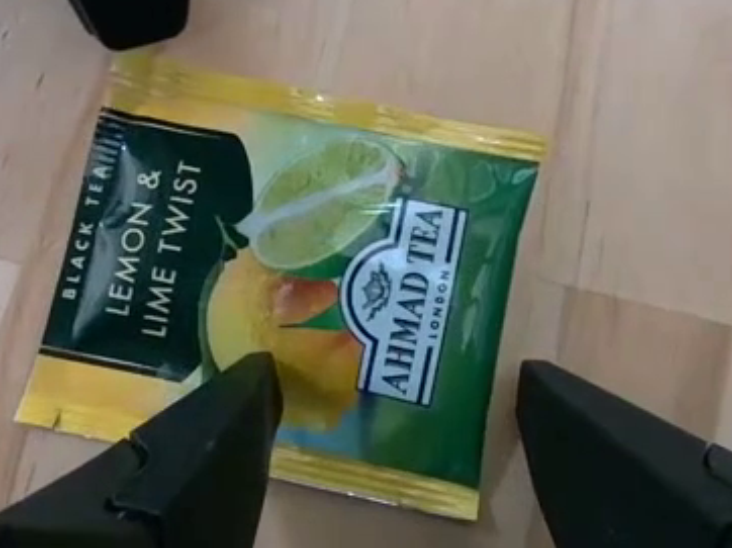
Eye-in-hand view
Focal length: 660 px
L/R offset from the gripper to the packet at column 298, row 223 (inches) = left by 0.7
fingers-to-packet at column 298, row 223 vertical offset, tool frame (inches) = up by 1.1
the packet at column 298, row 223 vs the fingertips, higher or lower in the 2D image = higher
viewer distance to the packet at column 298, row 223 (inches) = 4.2
